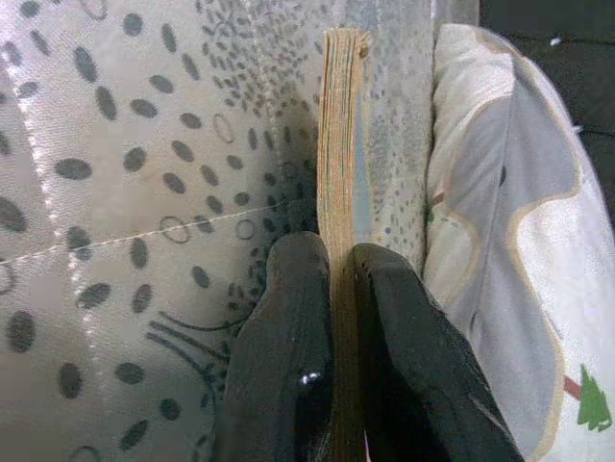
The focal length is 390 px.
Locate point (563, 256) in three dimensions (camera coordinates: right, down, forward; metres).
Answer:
(0.205, 0.022, 0.316)

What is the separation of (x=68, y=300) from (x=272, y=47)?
11.0 cm

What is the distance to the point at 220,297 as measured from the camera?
0.11 m

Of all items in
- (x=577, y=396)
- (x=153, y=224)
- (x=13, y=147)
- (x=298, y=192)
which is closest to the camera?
(x=13, y=147)

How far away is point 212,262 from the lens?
0.11 meters

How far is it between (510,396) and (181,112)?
29.6 centimetres

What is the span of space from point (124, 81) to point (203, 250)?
0.05 metres

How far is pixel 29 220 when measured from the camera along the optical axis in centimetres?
7.3

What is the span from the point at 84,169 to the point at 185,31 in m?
0.05

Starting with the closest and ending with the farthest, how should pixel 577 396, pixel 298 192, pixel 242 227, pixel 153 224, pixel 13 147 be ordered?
1. pixel 13 147
2. pixel 153 224
3. pixel 242 227
4. pixel 298 192
5. pixel 577 396

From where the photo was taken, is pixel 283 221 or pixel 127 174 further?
pixel 283 221

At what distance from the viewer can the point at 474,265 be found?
364 millimetres

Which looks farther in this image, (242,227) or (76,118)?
(242,227)

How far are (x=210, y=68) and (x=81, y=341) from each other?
3.19 inches

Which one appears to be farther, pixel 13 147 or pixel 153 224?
pixel 153 224

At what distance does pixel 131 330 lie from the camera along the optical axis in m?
0.09

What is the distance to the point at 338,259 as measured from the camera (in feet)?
0.34

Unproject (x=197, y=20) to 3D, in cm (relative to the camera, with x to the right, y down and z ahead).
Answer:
(-3.3, -6.1, 11.3)

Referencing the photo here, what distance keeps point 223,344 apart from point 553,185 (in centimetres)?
35.4

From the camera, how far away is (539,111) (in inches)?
15.94

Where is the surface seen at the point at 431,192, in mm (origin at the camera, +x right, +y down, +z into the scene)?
(118, -36, 381)

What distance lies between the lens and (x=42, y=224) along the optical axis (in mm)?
75

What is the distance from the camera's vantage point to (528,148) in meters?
0.39
